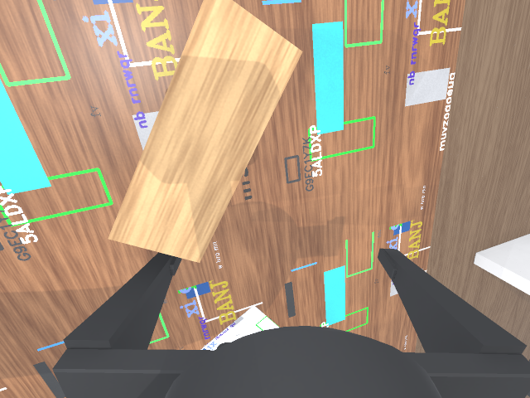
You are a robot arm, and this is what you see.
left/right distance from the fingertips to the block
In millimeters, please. left 27 mm
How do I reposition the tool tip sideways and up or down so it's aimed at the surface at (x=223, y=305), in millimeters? left 35 mm, then down 62 mm
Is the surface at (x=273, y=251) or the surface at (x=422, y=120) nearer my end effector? the surface at (x=273, y=251)
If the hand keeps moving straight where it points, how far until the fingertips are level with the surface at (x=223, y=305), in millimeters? 26 mm
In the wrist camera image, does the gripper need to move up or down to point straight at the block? up
